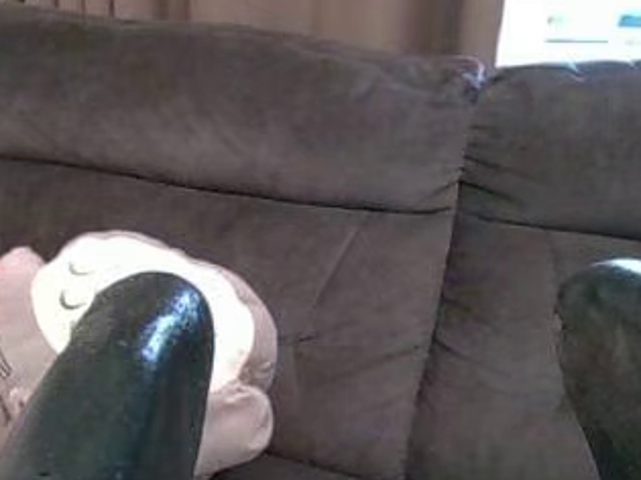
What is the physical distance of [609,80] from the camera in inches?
39.11

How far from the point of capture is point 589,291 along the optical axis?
9.7 centimetres

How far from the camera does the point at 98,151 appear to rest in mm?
1075

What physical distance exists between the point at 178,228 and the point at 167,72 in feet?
0.68

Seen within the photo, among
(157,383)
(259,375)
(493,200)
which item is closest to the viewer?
(157,383)

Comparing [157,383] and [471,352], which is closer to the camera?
[157,383]

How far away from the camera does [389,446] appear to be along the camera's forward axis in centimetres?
94.0

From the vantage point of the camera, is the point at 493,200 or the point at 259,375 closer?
the point at 259,375

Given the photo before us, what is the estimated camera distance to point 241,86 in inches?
41.34

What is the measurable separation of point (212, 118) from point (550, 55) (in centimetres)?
48.4

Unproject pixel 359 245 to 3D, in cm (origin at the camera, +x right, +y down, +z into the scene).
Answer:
(4.4, 0.8, 98.6)

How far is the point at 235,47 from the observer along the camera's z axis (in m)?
1.09

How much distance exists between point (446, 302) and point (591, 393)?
2.883 ft

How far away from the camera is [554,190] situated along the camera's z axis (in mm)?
960

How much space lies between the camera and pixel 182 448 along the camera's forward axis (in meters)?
0.08

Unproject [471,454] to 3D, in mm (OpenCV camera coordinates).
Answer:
(165, 237, 908)

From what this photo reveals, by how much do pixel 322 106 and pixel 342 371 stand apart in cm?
32.2

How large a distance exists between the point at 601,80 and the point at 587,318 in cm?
96.4

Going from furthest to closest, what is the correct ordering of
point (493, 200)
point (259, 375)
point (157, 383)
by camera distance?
point (493, 200), point (259, 375), point (157, 383)

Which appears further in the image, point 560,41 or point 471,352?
point 560,41

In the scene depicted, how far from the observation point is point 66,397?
67mm

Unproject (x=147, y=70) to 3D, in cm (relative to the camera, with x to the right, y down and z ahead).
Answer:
(-22.5, -21.8, 108.1)

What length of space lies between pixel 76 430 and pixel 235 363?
73.5 centimetres
